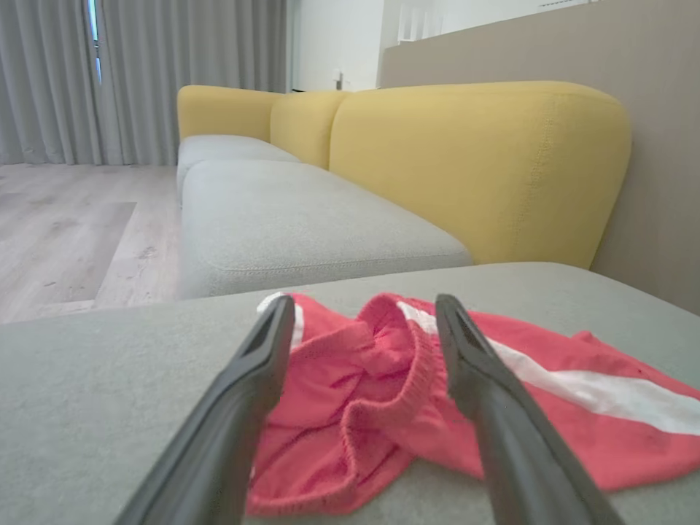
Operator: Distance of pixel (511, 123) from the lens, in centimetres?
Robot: 72.1 cm
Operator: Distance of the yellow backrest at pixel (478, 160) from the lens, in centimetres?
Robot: 79.2 cm
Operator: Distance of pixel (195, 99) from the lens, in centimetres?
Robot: 246.8 cm
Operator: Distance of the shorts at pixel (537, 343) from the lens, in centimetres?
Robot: 26.4 cm
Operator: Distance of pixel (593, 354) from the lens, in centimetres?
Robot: 25.7 cm
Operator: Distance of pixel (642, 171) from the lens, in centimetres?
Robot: 76.0 cm
